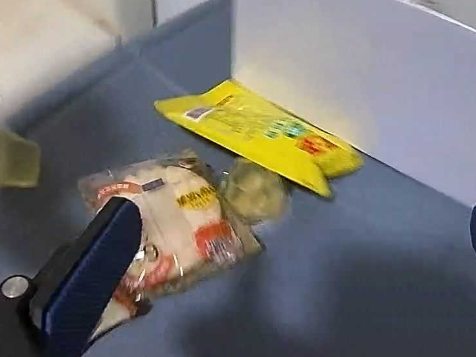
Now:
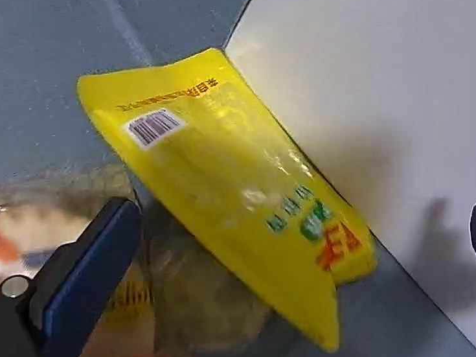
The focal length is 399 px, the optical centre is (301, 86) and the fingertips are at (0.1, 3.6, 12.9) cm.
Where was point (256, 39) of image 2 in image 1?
[250, 69]
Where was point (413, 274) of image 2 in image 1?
[383, 161]
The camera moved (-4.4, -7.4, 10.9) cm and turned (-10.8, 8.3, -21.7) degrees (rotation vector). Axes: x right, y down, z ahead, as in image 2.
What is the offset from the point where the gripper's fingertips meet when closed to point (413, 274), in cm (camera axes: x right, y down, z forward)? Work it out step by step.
In image 1: (383, 161)
Lens distortion: too large to triangulate
Depth by eye ~ 16.9 cm
Right of the camera ~ 5.3 cm
Down from the camera ~ 8.9 cm
From the fingertips = (right, down, depth) - fingertips = (5.3, 8.9, 16.9) - (0.1, 3.6, 12.9) = (5.2, 5.3, 4.0) cm
Is that point where the fingertips would close? no
